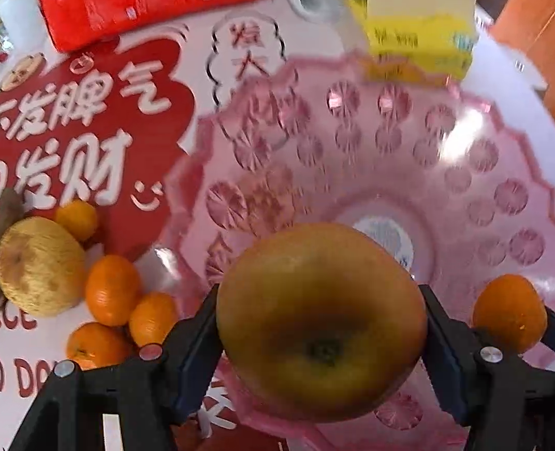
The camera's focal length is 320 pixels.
### please estimate depth for the brown-gold apple located at (321, 321)
Measure in cm. Use a full sentence.
The brown-gold apple located at (321, 321) sits 7.2cm from the camera.

### Checking: how far is the yellow box located at (417, 29) from my camera right now, in cm? Use a full sentence.
The camera sees the yellow box located at (417, 29) at a depth of 25.5cm.

### Depth estimate for pixel (403, 192), please. Measure in cm. Use a full sentence.
The camera is separated from pixel (403, 192) by 24.2cm.

